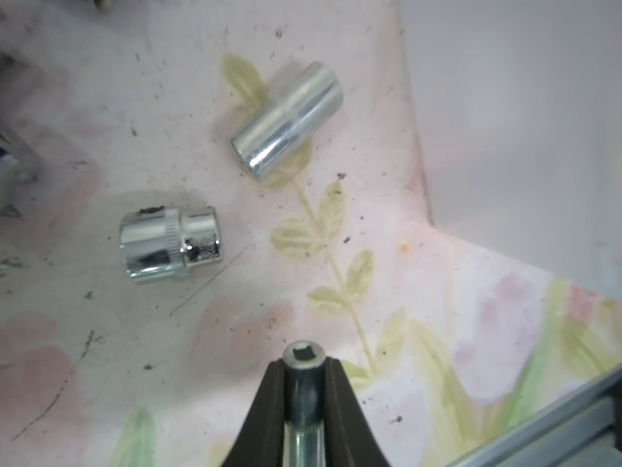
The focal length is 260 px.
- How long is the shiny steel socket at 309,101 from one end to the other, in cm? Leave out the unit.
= 5.1
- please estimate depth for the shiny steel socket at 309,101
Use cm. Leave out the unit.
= 10.3
